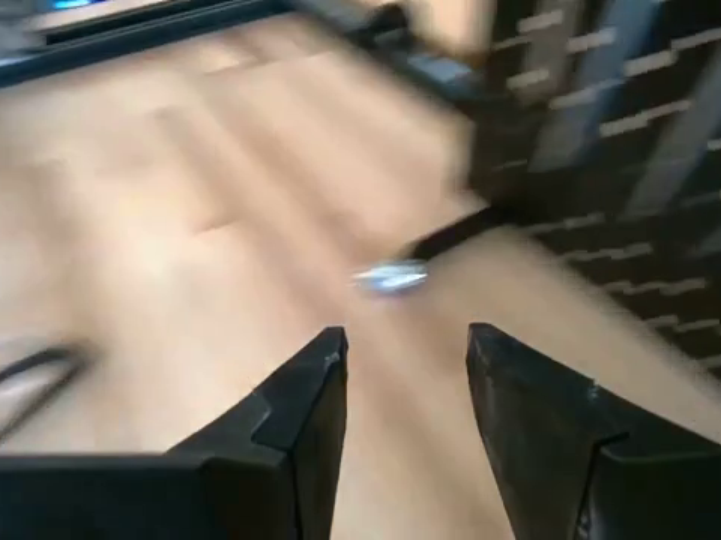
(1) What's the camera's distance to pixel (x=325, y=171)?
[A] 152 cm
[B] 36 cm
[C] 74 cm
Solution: [B]
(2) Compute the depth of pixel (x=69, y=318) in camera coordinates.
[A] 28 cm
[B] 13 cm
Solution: [A]
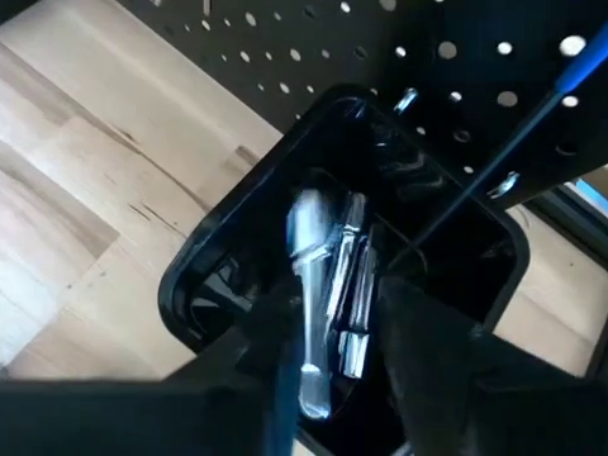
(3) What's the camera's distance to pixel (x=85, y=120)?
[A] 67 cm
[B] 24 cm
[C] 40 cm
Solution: [B]
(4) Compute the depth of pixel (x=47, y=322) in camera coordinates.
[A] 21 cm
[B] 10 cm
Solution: [A]
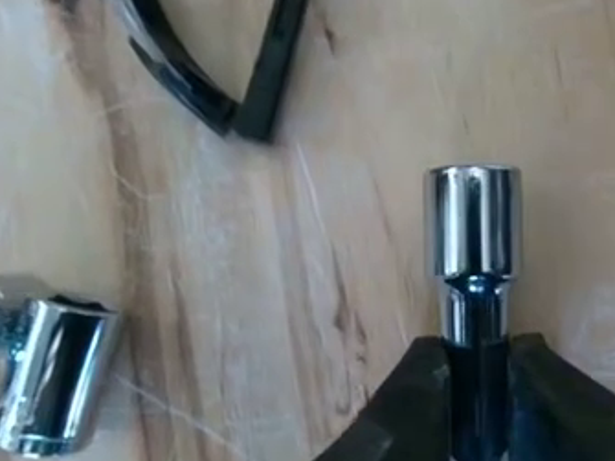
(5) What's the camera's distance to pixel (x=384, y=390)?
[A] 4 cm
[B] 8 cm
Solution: [B]
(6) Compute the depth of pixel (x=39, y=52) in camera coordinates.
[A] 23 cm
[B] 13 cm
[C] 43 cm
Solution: [B]
